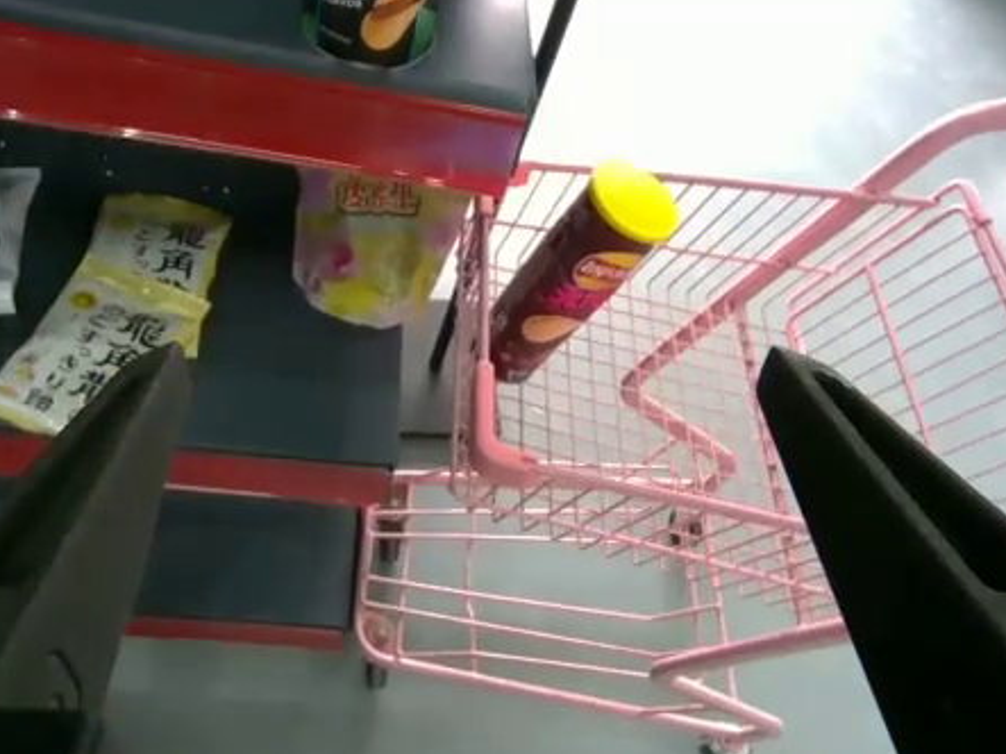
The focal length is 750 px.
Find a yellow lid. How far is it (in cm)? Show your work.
Location: (634, 203)
Opposite edges: (592, 182), (675, 224)
Size in pixels = √((675 − 592)² + (224 − 182)²) = 93 px
True size ≈ 6.2 cm
Depth = focal length × true size / size in pixels = 750 × 6.2 / 93 = 50.0 cm
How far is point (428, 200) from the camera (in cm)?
68.2
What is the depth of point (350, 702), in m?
1.081
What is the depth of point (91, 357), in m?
0.670
